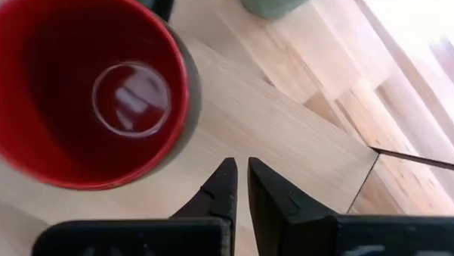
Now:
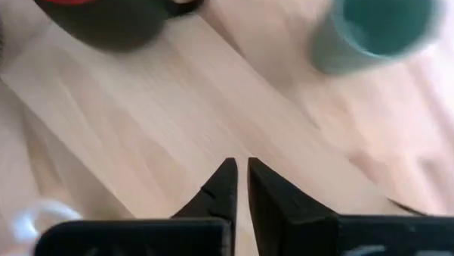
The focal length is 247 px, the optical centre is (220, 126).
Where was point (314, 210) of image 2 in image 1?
on the gripper
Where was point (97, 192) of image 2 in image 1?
[39, 218]
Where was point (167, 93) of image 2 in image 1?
hidden
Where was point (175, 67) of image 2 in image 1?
hidden
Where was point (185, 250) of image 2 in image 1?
on the gripper
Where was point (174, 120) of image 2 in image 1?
hidden
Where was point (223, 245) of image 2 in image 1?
on the gripper
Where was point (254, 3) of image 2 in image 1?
out of view
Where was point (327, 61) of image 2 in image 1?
[261, 2]
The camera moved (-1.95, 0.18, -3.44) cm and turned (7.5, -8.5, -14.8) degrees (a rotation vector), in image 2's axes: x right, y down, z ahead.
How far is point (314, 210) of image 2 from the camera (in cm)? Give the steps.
Same point in image 1: it moves with the camera, so can't triangulate
Estimated depth: about 6.3 cm
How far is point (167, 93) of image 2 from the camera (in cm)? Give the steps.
Same point in image 1: hidden, so can't triangulate
Estimated depth: about 25.6 cm
